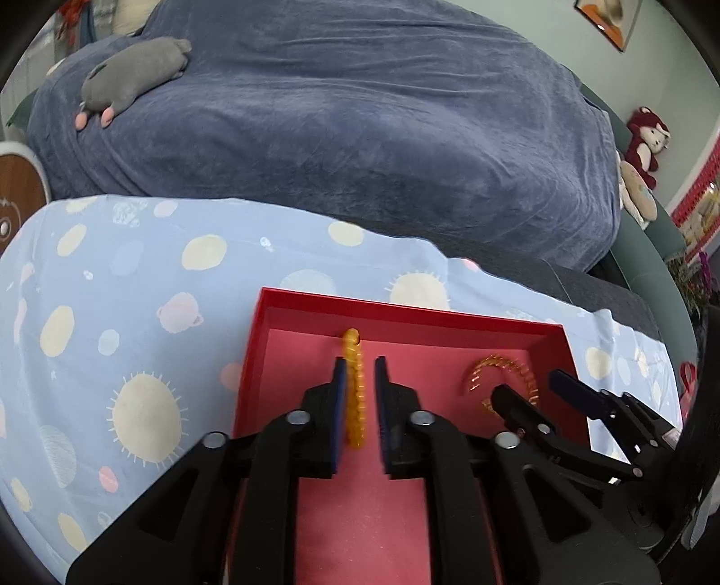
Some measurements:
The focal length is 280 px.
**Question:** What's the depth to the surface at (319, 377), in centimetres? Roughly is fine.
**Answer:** Depth: 18 centimetres.

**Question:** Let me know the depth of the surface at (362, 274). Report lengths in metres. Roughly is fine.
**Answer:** 0.24 metres from the camera.

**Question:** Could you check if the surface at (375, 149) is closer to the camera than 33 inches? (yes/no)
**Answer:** Yes.

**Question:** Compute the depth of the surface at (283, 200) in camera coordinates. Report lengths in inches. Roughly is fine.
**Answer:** The depth is 26 inches.

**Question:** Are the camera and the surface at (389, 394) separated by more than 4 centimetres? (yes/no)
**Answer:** Yes.

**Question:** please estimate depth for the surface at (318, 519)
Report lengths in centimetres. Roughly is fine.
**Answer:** Approximately 12 centimetres.

